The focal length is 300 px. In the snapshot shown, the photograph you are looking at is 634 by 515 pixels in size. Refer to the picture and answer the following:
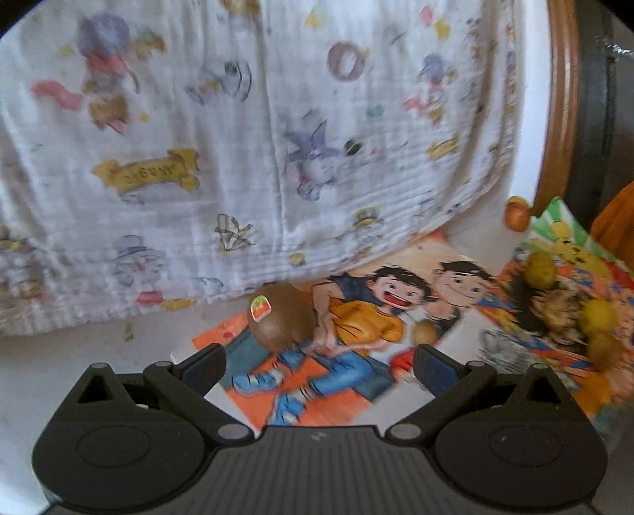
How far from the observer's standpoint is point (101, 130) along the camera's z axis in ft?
0.421

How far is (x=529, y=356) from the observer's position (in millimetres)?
242

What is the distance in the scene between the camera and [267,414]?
0.199 m

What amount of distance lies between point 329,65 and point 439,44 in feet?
0.509

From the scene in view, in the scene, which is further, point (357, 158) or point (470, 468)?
point (357, 158)

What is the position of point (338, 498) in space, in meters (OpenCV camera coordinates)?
(0.003, 0.039, 0.041)

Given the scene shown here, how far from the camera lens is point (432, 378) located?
0.112m

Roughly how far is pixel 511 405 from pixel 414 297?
277mm

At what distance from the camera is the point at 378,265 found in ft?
1.209

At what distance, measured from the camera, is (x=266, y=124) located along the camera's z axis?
0.620 ft

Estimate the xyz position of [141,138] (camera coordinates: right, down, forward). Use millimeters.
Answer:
(-113, -87, 147)

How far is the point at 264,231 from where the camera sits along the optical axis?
0.230 meters

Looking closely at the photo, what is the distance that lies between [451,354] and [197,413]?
0.799 feet

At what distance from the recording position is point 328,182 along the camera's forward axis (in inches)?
9.51

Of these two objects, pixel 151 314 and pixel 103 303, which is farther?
pixel 151 314

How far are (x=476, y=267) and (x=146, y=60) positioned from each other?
450 millimetres

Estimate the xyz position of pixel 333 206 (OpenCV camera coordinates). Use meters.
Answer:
(0.012, -0.060, 0.255)

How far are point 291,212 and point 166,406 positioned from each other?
18.7 centimetres

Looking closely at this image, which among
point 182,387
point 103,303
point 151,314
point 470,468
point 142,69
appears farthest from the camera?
point 151,314

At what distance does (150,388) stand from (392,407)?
0.589 feet

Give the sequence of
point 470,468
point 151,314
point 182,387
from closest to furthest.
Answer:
point 470,468
point 182,387
point 151,314

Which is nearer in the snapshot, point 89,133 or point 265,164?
point 89,133

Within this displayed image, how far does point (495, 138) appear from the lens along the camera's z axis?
383mm
